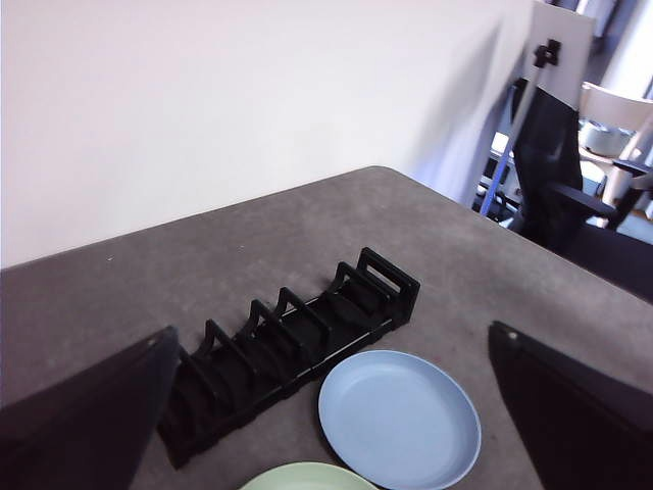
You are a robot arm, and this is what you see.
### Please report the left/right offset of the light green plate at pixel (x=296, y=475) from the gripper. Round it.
0.04 m to the left

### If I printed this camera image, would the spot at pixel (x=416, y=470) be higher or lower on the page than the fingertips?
lower

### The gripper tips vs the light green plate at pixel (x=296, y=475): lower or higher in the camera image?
higher

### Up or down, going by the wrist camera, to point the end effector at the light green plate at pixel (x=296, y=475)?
down

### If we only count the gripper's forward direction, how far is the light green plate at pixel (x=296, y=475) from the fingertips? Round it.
0.26 m

